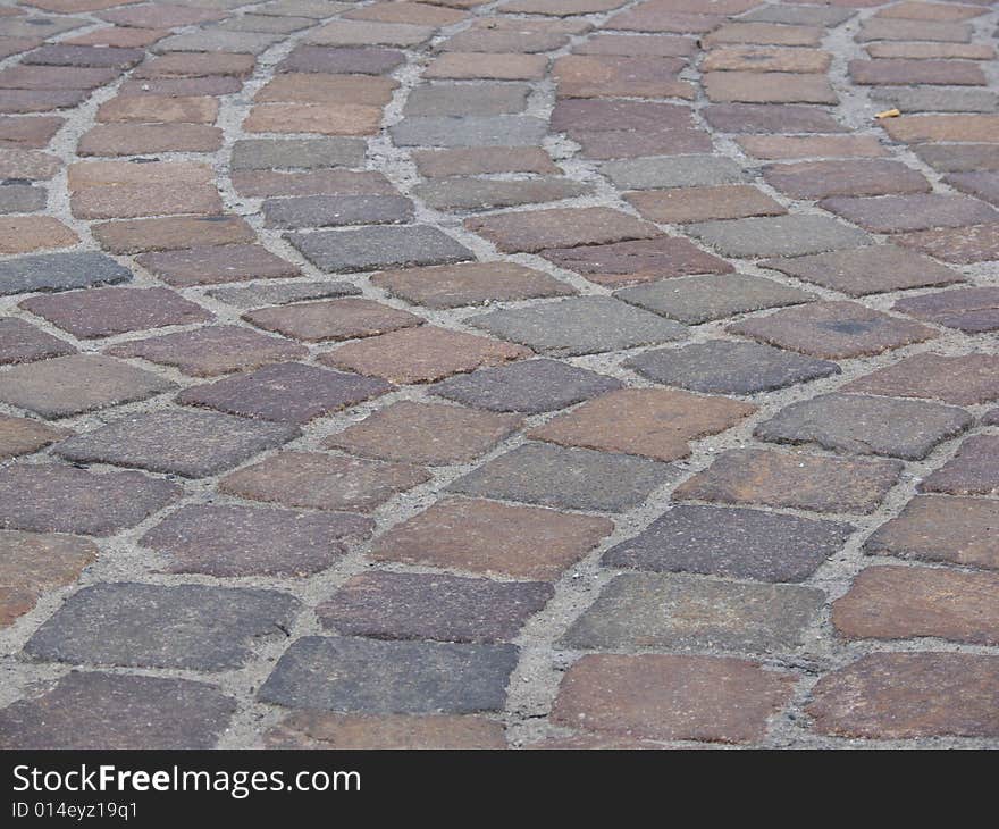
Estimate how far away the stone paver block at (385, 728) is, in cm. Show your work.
Endpoints: (267, 731), (504, 729)
True span ≈ 27.7 cm
Span in the image = √((504 − 267)² + (731 − 729)²) = 237 px
Focal length ≈ 2920 px
Depth = focal length × true span ÷ span in the image = 2920 × 27.7 ÷ 237 = 341.3 cm
